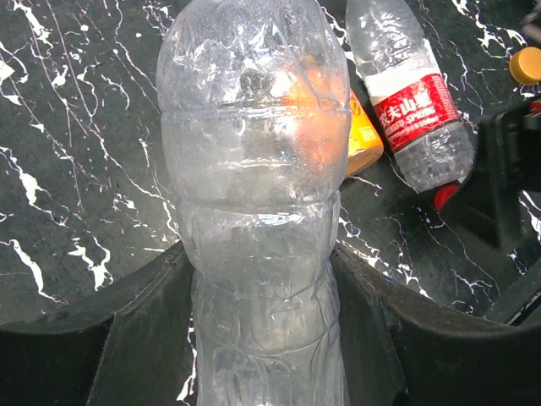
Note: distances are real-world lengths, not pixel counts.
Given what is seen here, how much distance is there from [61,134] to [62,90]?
0.139 ft

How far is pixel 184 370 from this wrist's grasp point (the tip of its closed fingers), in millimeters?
206

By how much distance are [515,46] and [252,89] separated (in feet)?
1.454

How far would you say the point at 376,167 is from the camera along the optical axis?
0.359 m

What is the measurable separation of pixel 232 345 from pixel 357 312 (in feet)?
0.145

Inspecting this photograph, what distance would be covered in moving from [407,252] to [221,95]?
298 millimetres

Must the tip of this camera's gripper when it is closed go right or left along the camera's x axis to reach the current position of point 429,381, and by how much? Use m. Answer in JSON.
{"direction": "right", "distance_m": 0.029}

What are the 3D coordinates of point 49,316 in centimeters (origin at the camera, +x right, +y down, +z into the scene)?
(-4.8, 2.5, 7.8)

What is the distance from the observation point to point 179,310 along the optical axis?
12.0cm

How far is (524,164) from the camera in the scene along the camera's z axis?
0.790 ft

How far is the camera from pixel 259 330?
0.116 meters

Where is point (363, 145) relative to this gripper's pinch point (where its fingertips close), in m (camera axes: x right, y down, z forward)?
(0.076, -0.064, 0.138)

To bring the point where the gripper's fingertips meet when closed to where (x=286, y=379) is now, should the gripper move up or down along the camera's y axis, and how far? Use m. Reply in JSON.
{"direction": "down", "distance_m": 0.039}

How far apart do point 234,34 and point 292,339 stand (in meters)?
0.093

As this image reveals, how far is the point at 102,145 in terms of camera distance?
1.058ft

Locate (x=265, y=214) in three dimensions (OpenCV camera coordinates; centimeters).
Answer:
(-0.2, 0.3, 10.7)

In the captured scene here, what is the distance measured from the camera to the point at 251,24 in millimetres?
100

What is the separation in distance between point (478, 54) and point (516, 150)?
0.720 ft

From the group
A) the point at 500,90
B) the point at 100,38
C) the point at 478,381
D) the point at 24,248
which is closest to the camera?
the point at 478,381

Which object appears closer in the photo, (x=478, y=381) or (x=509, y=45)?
(x=478, y=381)

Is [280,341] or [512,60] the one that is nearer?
[280,341]

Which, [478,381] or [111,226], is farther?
[111,226]

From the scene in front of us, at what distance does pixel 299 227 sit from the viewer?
0.362 ft

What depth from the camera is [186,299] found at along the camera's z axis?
13.0cm

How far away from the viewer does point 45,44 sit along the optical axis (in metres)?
0.329

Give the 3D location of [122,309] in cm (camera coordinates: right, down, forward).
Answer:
(-3.3, 2.4, 8.0)

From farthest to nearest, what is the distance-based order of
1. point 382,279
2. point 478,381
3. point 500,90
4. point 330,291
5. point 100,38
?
point 500,90
point 100,38
point 330,291
point 382,279
point 478,381
